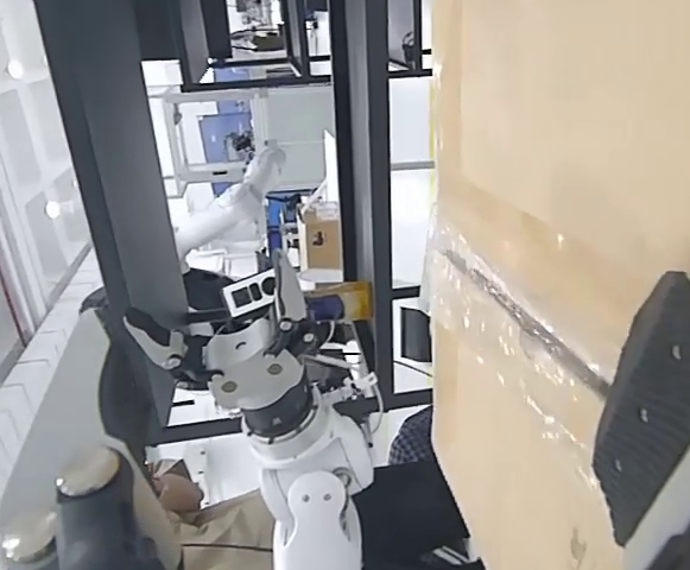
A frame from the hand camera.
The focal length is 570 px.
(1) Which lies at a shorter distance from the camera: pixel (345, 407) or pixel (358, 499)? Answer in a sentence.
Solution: For pixel (345, 407) versus pixel (358, 499), closer to the camera is pixel (345, 407).
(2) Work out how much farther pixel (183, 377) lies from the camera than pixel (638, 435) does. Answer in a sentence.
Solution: How much farther pixel (183, 377) is than pixel (638, 435) from the camera: 384 millimetres.
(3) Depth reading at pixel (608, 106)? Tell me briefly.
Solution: The image puts pixel (608, 106) at a depth of 118 millimetres.
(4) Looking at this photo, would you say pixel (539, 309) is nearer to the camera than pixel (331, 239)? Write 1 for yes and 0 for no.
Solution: 1
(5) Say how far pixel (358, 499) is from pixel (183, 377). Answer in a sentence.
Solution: Pixel (183, 377) lies at a distance from pixel (358, 499) of about 618 millimetres.
